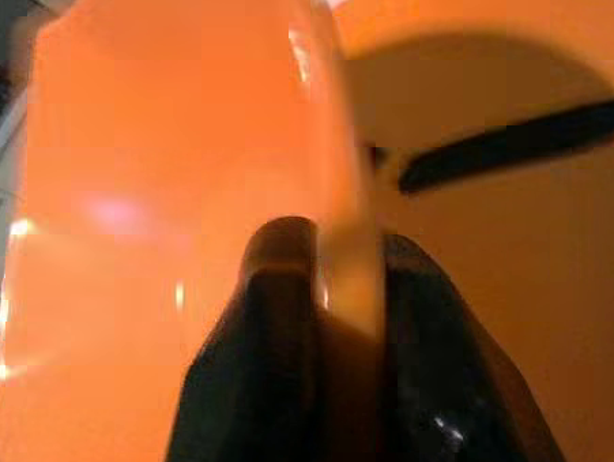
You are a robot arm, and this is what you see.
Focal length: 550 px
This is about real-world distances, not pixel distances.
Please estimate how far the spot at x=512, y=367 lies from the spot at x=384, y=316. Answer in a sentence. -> The distance is about 1.6 centimeters.
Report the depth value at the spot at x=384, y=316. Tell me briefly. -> Estimated at 6.8 centimeters.
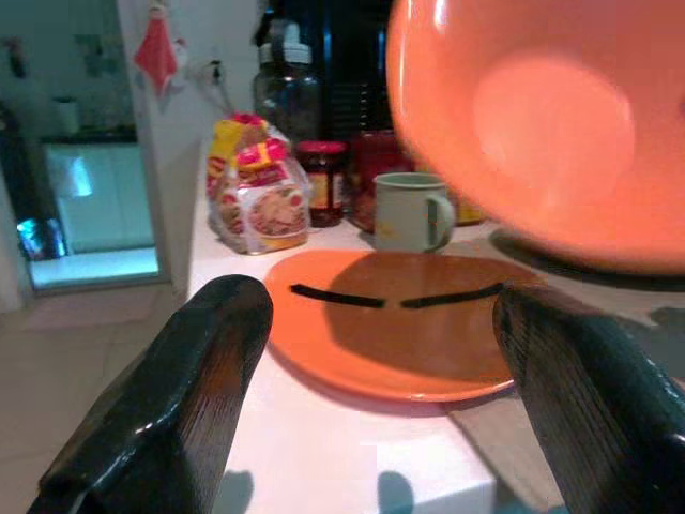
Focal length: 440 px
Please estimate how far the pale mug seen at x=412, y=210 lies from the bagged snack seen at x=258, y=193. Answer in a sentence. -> The distance is about 16.5 centimeters.
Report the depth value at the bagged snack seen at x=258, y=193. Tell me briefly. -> Estimated at 47.0 centimeters.
